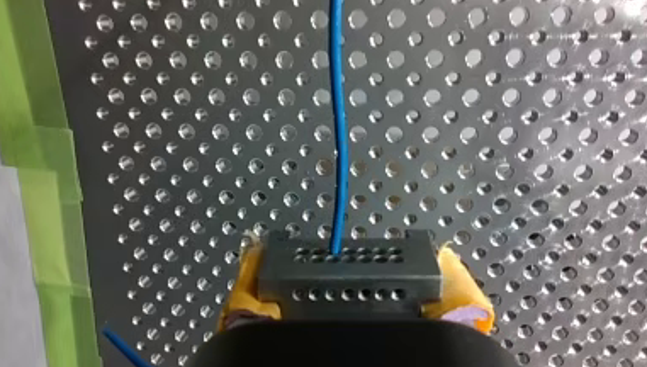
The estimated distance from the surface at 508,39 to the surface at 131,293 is 11.0 in.
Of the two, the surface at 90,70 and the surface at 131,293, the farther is the surface at 131,293.
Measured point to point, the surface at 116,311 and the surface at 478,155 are 10.1 in apart.
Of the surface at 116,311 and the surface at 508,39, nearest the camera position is the surface at 508,39.
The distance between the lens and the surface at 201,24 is 11.1 in.
